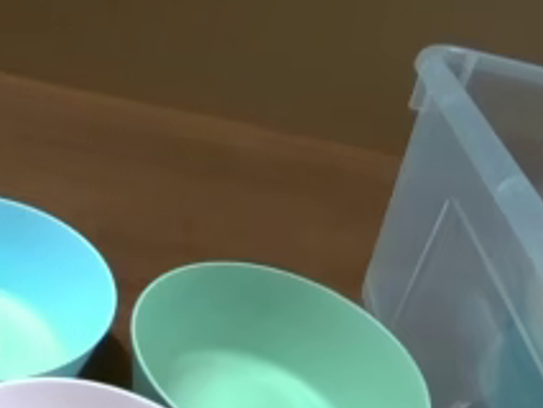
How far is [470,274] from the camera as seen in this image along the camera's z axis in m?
0.342

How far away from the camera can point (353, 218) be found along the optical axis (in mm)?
557

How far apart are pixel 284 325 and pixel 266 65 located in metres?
0.279

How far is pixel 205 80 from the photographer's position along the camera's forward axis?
0.619 metres

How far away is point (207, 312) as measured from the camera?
0.379 metres

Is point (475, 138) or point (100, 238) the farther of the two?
point (100, 238)

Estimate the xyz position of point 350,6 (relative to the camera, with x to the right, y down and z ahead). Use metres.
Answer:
(0.052, -0.139, 0.605)

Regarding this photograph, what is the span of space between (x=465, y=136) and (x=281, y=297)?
10.4 centimetres

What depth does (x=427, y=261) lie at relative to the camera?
38.8 cm

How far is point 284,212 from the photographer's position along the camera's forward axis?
535 mm

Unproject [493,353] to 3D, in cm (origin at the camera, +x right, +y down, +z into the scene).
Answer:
(7.6, 5.3, 31.9)

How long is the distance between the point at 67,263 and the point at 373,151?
35.1 centimetres

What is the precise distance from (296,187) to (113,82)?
0.159 meters

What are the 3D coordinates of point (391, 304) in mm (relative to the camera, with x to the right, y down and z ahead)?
(55, 49, 428)

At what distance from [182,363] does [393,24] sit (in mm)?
338

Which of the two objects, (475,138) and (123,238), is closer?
(475,138)

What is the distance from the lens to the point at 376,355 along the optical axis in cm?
37.0

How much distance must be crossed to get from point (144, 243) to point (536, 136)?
0.694 feet

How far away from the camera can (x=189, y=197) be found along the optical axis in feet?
1.693

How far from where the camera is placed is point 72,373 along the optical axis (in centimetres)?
29.8
